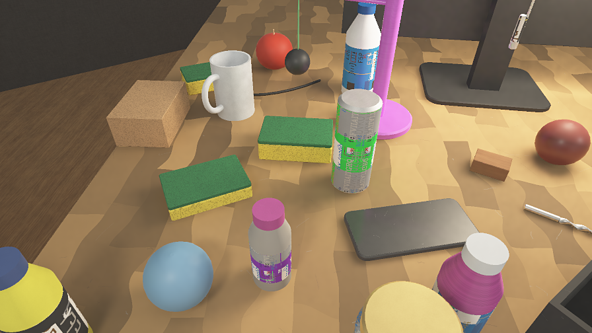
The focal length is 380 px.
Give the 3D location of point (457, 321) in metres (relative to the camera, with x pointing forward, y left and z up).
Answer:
(0.255, -0.109, -0.104)

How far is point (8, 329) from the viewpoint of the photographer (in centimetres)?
28.4

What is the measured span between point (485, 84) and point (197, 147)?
1.776 feet

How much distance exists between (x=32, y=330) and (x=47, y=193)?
149.5 cm

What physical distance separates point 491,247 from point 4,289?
356 millimetres

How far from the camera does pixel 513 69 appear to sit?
2.603 feet

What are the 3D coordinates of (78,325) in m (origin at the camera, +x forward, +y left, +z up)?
(0.333, 0.191, -0.139)

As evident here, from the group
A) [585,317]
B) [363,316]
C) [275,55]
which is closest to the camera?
[363,316]

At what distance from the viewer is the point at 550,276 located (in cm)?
41.6

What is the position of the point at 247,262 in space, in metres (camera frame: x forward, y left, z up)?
(0.428, 0.055, -0.108)

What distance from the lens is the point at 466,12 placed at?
66.8cm

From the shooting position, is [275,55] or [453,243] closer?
[453,243]

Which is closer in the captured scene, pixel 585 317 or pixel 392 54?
pixel 585 317

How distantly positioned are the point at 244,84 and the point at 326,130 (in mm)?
160

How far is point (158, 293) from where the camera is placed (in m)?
0.34

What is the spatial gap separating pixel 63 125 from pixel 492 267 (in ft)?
7.06

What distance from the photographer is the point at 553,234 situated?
1.516 ft

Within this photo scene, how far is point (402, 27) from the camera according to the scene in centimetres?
70.0

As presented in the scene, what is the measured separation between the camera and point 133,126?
0.57 meters

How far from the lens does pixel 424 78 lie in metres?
0.76

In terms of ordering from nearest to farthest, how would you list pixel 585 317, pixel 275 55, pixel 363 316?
pixel 363 316, pixel 585 317, pixel 275 55

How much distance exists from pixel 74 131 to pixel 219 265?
181.6cm
